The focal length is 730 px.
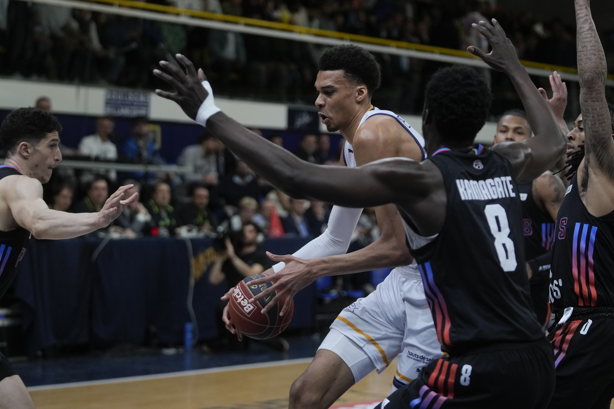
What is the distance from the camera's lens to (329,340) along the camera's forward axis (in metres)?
3.94

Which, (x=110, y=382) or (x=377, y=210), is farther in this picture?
(x=110, y=382)

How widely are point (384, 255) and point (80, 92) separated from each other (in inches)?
300

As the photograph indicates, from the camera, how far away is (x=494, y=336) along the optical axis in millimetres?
2607

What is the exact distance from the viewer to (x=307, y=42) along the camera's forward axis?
12.7 m

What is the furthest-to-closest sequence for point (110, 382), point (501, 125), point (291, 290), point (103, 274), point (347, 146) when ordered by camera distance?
point (103, 274) → point (110, 382) → point (501, 125) → point (347, 146) → point (291, 290)

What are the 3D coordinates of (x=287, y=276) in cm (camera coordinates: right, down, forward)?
(-9, 34, 348)

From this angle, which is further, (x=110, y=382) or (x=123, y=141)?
(x=123, y=141)

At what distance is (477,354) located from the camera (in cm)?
264

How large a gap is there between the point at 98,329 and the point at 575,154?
6.16m

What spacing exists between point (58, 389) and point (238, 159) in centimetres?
514

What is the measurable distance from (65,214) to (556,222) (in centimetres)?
275

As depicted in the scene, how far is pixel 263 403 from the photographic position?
6.55m

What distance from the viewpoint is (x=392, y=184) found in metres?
2.53

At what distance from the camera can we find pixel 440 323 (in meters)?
2.71

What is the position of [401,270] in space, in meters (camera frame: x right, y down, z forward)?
(0.52, 0.36, 4.00)

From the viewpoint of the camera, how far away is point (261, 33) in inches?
486

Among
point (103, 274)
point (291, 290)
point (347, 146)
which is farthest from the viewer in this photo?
point (103, 274)

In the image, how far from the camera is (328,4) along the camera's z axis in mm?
15062

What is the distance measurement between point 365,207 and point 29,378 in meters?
5.91

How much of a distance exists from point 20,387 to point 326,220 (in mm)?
7608

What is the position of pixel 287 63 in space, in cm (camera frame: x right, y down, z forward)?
(-33, -244, 1257)
